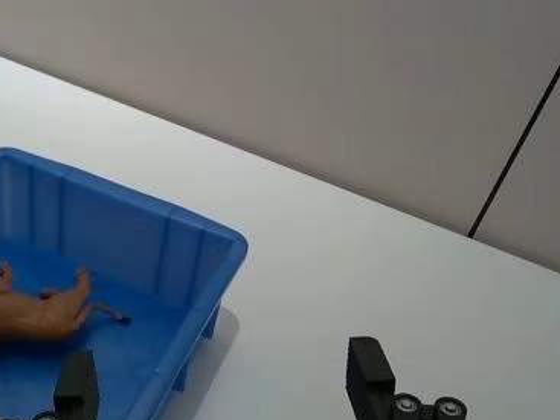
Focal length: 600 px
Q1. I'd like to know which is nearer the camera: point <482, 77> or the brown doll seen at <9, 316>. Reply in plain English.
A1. Comparing how far point <482, 77> and the brown doll seen at <9, 316> are from the camera, the nearer is the brown doll seen at <9, 316>.

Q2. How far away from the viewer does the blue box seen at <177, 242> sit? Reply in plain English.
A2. Measured from the camera, the blue box seen at <177, 242> is 36.8 centimetres away.

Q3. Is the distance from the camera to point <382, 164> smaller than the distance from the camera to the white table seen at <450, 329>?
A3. no

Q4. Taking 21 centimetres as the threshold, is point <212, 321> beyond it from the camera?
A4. yes

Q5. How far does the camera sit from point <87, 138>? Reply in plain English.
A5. Point <87, 138> appears at a camera distance of 53.7 centimetres.

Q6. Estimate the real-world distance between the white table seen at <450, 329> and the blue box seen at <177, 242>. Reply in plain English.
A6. The segment joining the white table seen at <450, 329> and the blue box seen at <177, 242> has a length of 21.7 centimetres.

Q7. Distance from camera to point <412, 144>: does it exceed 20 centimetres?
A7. yes

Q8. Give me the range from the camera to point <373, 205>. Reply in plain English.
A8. Point <373, 205> has a depth from the camera of 56.2 centimetres.

